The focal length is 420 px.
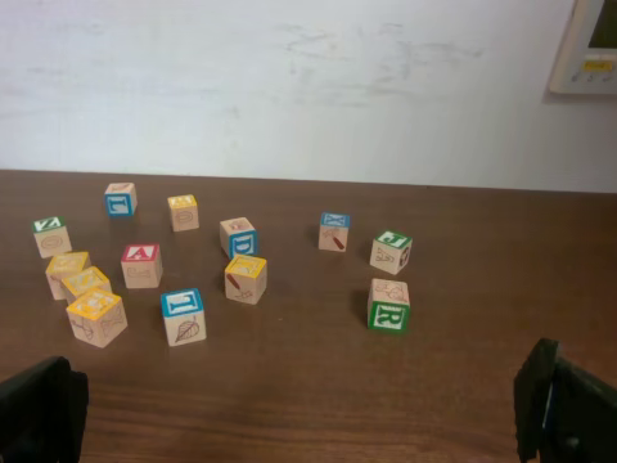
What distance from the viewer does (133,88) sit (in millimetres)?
552

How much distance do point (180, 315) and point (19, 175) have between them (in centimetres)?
45.5

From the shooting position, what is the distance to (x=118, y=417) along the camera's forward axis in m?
0.266

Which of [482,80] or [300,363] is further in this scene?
[482,80]

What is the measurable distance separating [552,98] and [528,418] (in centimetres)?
59.1

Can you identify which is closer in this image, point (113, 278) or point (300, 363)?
point (300, 363)

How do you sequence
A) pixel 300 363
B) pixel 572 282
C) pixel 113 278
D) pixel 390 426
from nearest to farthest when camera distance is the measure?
pixel 390 426, pixel 300 363, pixel 113 278, pixel 572 282

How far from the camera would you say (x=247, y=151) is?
601mm

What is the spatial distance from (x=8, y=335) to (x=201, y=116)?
0.365 meters

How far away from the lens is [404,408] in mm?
292

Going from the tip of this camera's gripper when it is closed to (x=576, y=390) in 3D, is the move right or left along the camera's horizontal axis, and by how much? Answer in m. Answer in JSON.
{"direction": "right", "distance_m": 0.055}

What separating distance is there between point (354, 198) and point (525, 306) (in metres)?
0.256

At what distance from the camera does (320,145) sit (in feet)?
1.965

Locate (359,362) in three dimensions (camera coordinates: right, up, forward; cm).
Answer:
(3.8, -10.1, 32.5)

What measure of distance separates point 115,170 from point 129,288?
0.300m

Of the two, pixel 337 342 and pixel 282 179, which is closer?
pixel 337 342

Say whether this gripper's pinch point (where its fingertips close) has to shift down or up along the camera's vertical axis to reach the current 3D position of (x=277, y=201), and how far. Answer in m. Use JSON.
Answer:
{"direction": "up", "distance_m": 0.075}

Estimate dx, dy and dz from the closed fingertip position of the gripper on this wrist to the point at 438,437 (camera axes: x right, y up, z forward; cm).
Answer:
(9.1, -9.9, 18.0)

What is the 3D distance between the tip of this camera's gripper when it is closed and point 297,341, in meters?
0.251

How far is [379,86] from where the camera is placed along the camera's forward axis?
1.832ft

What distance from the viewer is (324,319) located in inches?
14.36

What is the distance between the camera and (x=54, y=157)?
599 mm

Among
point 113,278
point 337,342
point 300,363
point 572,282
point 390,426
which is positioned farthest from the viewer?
point 572,282

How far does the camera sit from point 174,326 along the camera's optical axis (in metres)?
0.315

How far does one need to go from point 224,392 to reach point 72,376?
0.726 ft

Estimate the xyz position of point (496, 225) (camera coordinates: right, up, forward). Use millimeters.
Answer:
(234, 7, 538)

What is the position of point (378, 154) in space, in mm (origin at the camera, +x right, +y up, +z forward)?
(99, 110, 607)
